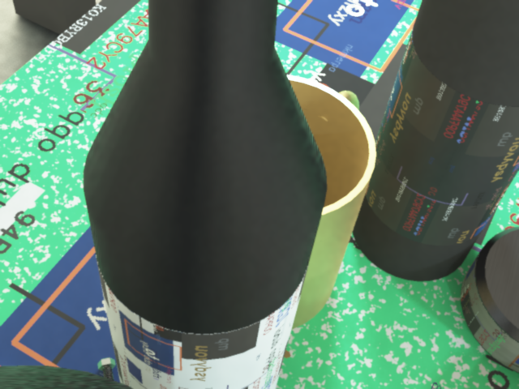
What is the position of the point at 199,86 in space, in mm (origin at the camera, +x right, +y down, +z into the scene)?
(-14, -26, 167)

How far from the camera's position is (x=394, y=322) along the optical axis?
40.1cm

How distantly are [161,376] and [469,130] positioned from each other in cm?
17.3

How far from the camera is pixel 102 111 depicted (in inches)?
18.93

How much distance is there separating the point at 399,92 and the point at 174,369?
176 mm

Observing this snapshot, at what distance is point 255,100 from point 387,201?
221 mm

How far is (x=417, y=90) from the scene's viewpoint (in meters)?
0.322

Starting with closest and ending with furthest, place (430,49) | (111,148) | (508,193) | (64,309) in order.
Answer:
(111,148)
(430,49)
(64,309)
(508,193)

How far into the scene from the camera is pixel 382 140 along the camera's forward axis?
0.370 meters

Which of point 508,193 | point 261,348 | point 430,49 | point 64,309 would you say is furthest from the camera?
point 508,193

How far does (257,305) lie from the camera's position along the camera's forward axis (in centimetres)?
21.8

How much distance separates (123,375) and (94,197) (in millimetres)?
116

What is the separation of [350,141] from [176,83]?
0.650 ft

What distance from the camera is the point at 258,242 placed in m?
0.194

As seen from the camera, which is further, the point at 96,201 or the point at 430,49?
the point at 430,49

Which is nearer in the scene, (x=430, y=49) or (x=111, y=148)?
(x=111, y=148)

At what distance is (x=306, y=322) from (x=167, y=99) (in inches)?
9.79

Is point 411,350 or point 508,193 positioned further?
point 508,193

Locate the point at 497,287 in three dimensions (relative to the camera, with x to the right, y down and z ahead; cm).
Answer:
(13.0, 5.1, 38.0)

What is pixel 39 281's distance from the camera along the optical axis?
0.398m

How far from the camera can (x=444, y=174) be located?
0.341 metres

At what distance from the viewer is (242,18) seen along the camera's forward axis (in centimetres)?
15.3

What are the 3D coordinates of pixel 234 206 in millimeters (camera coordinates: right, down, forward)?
(-7, 3, 185)
